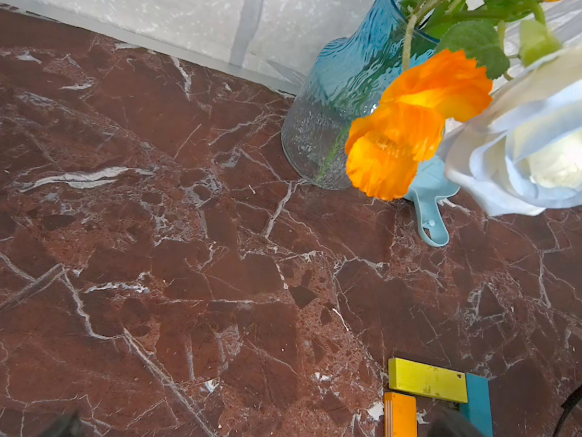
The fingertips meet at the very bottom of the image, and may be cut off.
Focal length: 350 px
Checking alignment with the yellow bar located at (418,378): does the arm go left or right?
Answer: right
am i left of the teal bar located at (477,400)
Yes or no?
Answer: Yes.
How far does the orange block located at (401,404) sit to either side of the jaws in mm? Count right as positive.
Answer: 145
depth from camera for the orange block
Answer in mm.
Answer: 354
Distance from the jaw tips to the teal bar located at (477,400) along the approach axis in mm?
Answer: 201
What depth would a depth sensor at the camera report for the yellow bar located at (418,378) in mm?
Answer: 370
